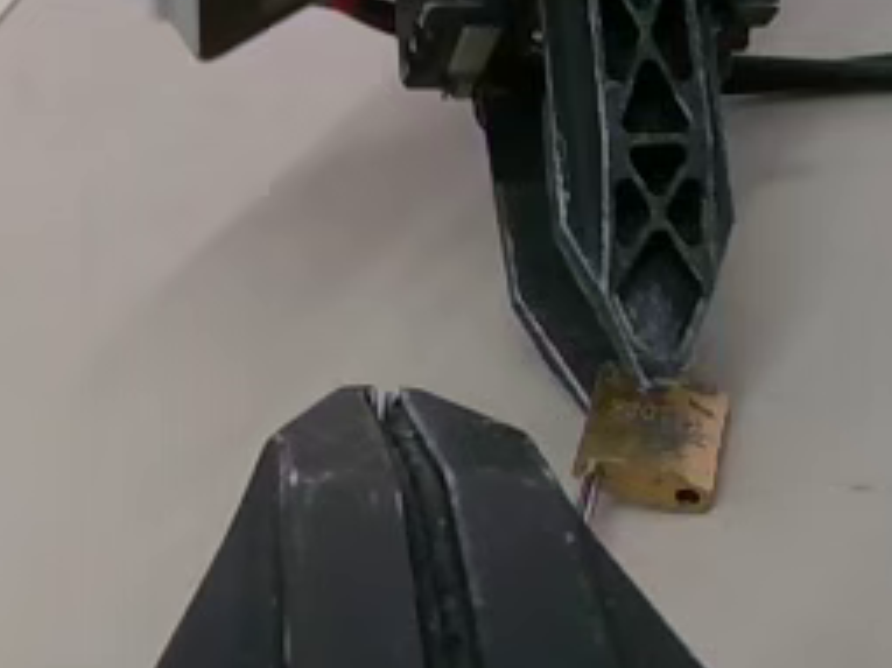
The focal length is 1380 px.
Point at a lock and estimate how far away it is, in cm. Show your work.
Location: (662, 442)
Edges: (583, 435), (717, 460)
Apparent size = sqrt((717 - 583)**2 + (460 - 435)**2) = 136 px
Actual size ~ 2.2 cm
Depth = focal length * actual size / apparent size = 1380 * 2.2 / 136 = 22.3 cm
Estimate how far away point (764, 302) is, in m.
0.241
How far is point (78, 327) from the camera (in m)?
0.324
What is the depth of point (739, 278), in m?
0.248
